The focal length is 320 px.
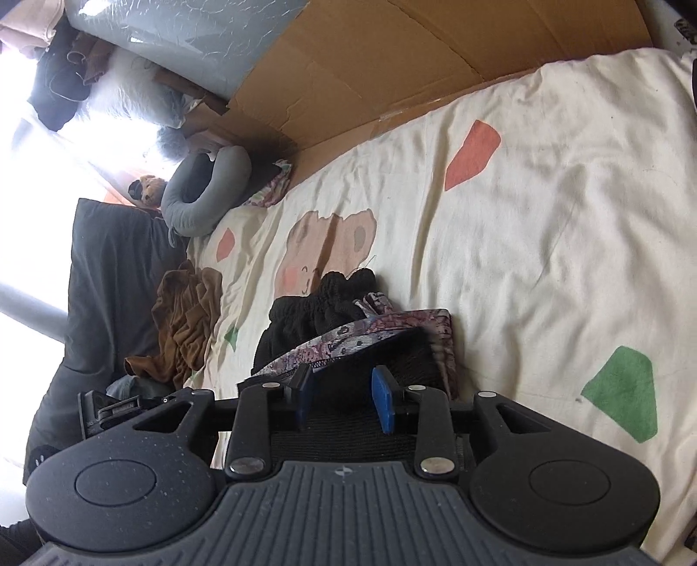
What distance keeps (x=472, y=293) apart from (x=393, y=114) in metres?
0.356

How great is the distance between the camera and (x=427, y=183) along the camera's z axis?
0.966 ft

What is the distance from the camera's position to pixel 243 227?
0.633 meters

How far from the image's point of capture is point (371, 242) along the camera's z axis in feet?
1.109

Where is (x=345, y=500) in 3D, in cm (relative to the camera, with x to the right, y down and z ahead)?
(0.0, 3.4, 4.7)

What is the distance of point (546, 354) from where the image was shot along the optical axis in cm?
16.3

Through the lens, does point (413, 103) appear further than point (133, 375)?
No

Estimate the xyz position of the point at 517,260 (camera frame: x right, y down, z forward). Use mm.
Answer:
(116, -25, 199)

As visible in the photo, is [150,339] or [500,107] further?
[150,339]

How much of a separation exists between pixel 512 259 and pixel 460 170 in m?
0.114

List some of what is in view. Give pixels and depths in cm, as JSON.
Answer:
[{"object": "grey neck pillow", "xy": [205, 192], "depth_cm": 66.8}, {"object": "dark cushion", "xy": [113, 270], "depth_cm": 71.4}, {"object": "crumpled brown garment", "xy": [187, 318], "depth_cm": 63.0}]

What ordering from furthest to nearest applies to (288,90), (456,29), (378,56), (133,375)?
(133,375)
(288,90)
(378,56)
(456,29)

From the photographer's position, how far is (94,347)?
27.54 inches

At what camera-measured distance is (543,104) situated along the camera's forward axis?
20.2 cm

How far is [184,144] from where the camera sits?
2.430 feet

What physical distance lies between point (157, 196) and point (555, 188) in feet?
3.140

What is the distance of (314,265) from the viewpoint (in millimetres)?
412

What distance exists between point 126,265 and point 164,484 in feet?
2.937
